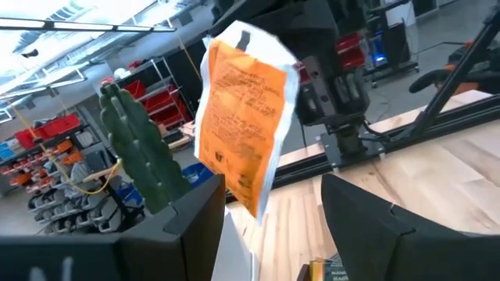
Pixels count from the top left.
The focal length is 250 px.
- sideways offset of the orange tea sachet at column 243, row 117 from fingertips (metres; positive means right): -0.014
- the green cactus at column 141, row 152 lateral displacement from the fingertips (metres; count right as positive): -0.150
- Fingers up or down in cam image for the orange tea sachet at column 243, row 117: up
- the green cactus at column 141, row 152 offset from fingertips along pointing direction (metres): 0.196
